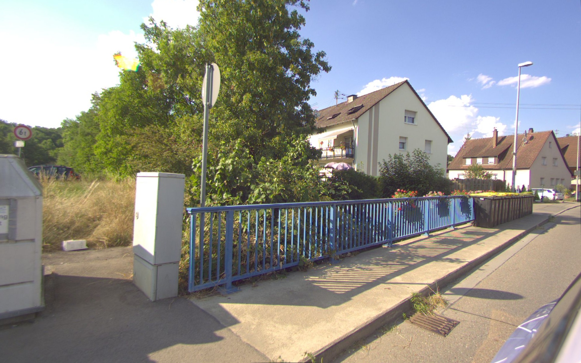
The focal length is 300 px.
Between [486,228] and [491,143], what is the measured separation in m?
50.1

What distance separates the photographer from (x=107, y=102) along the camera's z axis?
1834 centimetres

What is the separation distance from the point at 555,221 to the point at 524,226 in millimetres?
5041

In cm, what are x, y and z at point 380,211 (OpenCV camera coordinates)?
(191, 67, 612)

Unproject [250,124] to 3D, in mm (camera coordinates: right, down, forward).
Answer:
(-1500, -2153, 12513)

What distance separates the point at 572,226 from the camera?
11823 millimetres

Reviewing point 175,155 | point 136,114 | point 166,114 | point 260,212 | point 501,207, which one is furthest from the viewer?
point 166,114

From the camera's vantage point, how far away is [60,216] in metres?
6.41

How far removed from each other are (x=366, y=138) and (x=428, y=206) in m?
20.4

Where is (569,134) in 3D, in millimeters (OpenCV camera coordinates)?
(60896, -9137, 64762)

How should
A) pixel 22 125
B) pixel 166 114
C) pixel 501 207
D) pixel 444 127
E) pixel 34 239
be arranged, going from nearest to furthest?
1. pixel 34 239
2. pixel 501 207
3. pixel 22 125
4. pixel 166 114
5. pixel 444 127

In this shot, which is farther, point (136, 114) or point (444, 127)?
point (444, 127)

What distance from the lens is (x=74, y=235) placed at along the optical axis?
598cm

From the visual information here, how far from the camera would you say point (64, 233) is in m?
6.03

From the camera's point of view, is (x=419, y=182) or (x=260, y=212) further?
(x=419, y=182)

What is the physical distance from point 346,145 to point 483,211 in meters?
21.6

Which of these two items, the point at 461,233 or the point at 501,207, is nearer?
the point at 461,233

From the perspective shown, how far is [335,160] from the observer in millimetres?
30687

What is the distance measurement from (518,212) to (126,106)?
20.5 meters

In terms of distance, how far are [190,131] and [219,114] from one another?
1.35 metres

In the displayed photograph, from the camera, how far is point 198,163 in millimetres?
5657

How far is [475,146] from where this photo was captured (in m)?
52.2

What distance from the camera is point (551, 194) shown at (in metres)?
32.2
